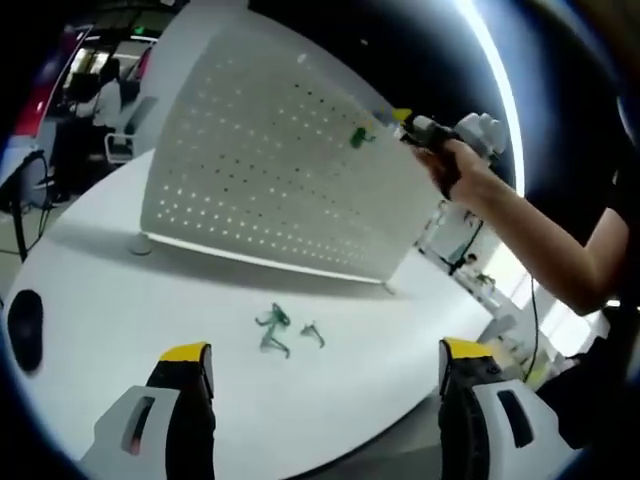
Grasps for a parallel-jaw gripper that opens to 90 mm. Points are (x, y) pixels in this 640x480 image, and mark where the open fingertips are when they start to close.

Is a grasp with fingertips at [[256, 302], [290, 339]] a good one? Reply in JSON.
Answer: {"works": false, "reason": "misses"}

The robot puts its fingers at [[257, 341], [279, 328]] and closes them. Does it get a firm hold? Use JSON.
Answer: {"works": false, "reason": "misses"}

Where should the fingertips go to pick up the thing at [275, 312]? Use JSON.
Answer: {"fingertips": [[263, 300], [296, 335]]}

